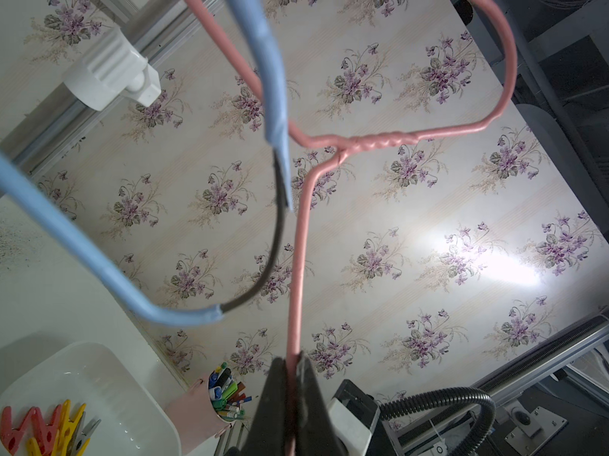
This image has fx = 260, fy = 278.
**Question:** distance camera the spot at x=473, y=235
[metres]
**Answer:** 0.611 metres, roughly.

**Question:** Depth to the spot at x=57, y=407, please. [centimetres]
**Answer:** I'd estimate 34.3 centimetres.

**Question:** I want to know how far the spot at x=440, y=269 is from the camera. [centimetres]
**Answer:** It's 62.0 centimetres away.

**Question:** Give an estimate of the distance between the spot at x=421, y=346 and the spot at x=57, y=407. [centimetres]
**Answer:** About 69.5 centimetres.

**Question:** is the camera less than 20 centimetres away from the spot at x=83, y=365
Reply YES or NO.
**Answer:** NO.

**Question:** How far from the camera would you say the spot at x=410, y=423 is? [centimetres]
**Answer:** Looks like 65.9 centimetres.

